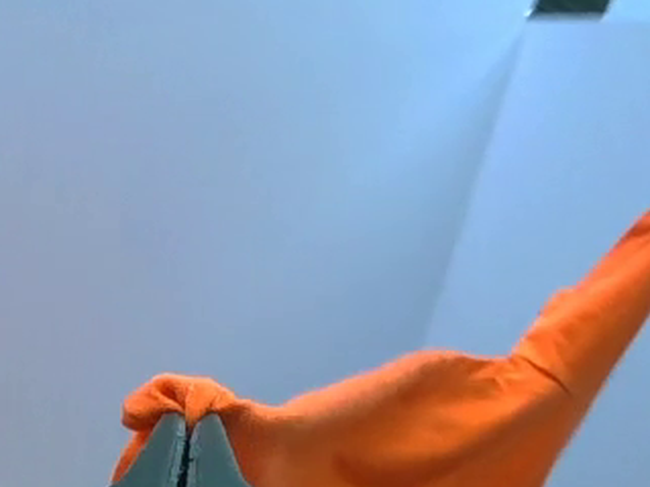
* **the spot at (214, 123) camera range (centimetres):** 90
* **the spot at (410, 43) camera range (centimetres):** 106
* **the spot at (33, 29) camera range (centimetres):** 75
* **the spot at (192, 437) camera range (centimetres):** 13
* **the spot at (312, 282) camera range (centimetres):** 104
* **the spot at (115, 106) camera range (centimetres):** 82
